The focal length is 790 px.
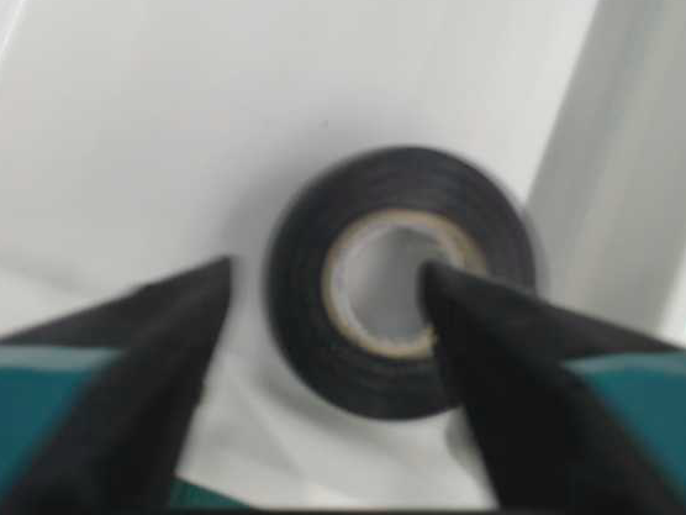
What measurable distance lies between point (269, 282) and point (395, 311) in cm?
4.4

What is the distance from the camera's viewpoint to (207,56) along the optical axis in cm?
22.2

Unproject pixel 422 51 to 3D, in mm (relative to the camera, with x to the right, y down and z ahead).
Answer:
(23, -59, 225)

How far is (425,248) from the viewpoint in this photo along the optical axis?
8.51 inches

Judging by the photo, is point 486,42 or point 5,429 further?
point 486,42

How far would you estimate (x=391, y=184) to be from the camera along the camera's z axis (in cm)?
18.2

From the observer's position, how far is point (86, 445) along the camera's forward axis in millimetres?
95

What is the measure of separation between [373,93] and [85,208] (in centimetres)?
8.7

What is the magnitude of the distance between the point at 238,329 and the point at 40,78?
91 mm

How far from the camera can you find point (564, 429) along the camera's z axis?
0.320 ft

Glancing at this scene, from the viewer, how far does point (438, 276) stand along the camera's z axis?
0.164 metres

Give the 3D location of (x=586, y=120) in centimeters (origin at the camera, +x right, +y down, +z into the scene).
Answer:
(6.9, -3.9, 22.5)

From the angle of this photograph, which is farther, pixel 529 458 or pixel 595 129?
pixel 595 129

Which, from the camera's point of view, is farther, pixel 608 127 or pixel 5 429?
pixel 608 127

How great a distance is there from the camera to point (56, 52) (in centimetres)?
22.0

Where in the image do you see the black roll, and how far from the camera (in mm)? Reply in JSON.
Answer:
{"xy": [402, 278], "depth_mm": 216}

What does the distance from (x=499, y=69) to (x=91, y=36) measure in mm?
117

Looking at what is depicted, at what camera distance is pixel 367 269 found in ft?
0.713
